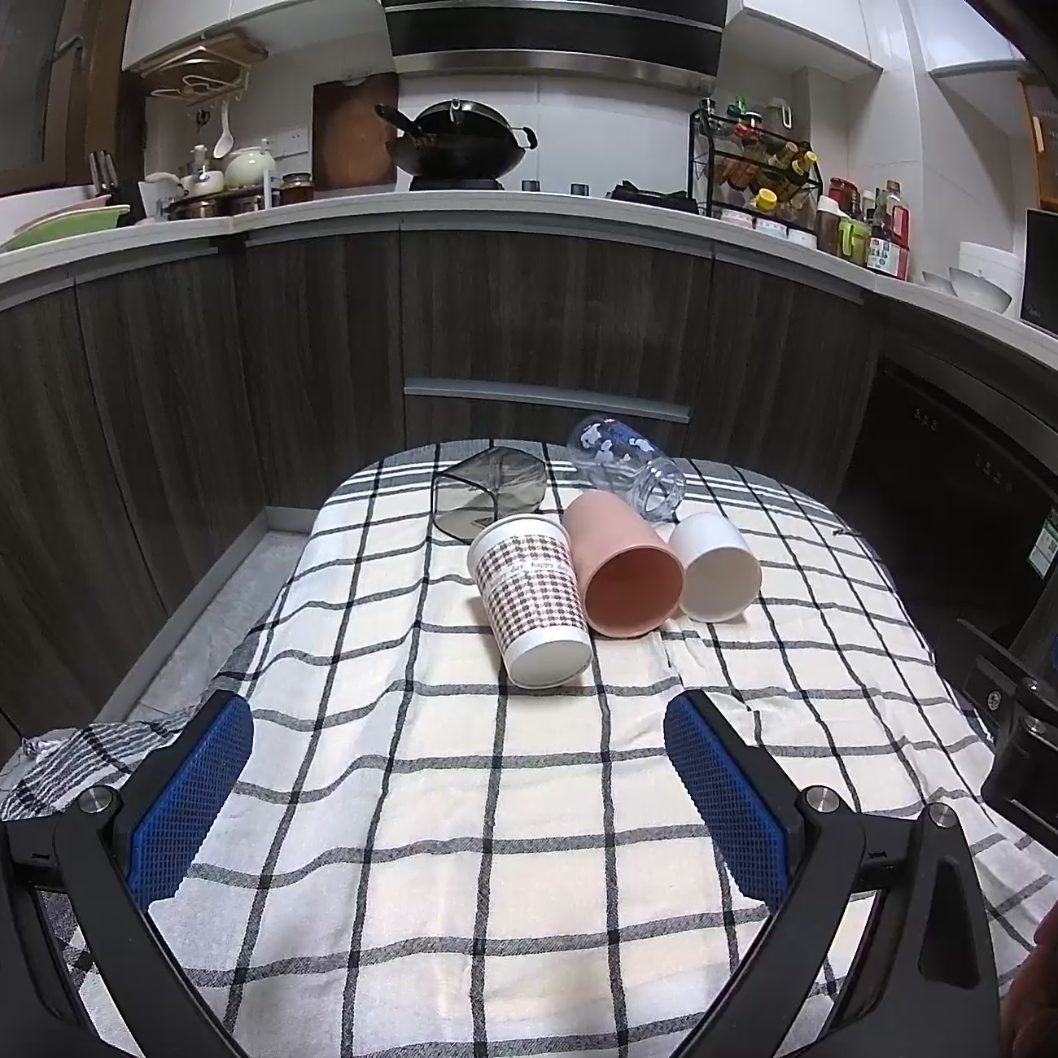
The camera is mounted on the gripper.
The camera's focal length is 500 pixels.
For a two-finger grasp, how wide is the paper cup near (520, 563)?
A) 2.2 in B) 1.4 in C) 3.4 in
A)
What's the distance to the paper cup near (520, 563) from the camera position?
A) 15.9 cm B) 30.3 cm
B)
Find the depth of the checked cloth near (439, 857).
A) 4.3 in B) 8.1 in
B)
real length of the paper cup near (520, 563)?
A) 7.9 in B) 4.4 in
B)
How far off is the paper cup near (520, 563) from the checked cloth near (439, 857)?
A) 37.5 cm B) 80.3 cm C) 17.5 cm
C)
